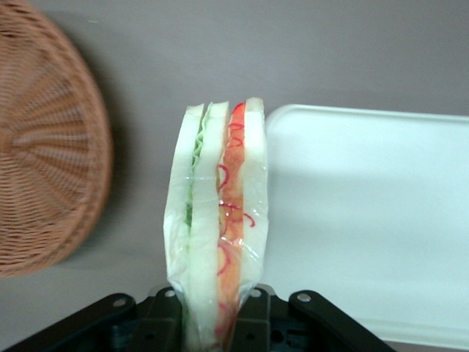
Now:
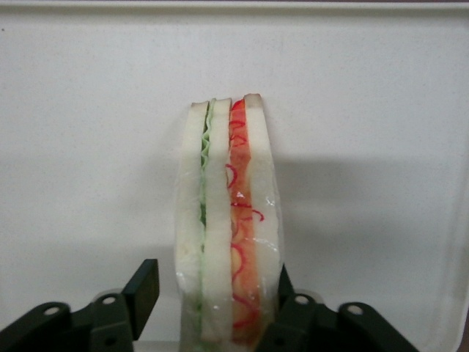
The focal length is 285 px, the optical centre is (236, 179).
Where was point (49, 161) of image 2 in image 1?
[325, 197]
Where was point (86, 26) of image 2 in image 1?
[370, 121]
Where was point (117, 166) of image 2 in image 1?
[368, 203]
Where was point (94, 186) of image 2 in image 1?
[349, 214]
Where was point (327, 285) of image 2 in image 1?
out of view
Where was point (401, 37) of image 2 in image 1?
out of view
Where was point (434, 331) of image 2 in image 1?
out of view
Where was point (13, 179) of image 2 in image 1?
[299, 206]
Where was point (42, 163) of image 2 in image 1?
[320, 198]
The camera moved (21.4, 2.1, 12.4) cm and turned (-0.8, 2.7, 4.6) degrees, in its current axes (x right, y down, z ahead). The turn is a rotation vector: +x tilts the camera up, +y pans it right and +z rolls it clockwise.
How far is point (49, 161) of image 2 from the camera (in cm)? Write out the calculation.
In image 1: (325, 197)
Lens distortion: small
Corrected for the turn = (325, 197) rotated by (0.8, -2.7, -4.6) degrees = (311, 186)
Parallax in x = 311 - 49 = 262 px
Pixels from centre = 311 - 236 = 75 px
Depth = (focal length × move right - pixels from centre × move ahead) / parallax = (285 × 21.4 - 75 × 12.4) / 262 = (6099 - 930) / 262 = 5169 / 262 = 19.7 cm
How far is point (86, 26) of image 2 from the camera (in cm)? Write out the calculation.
In image 1: (370, 121)
Lens distortion: small
Corrected for the turn = (370, 121) rotated by (0.8, -2.7, -4.6) degrees = (349, 108)
Parallax in x = 349 - 86 = 263 px
Pixels from centre = 349 - 236 = 113 px
Depth = (focal length × move right - pixels from centre × move ahead) / parallax = (285 × 21.4 - 113 × 12.4) / 263 = (6099 - 1401.2) / 263 = 4697.8 / 263 = 17.9 cm
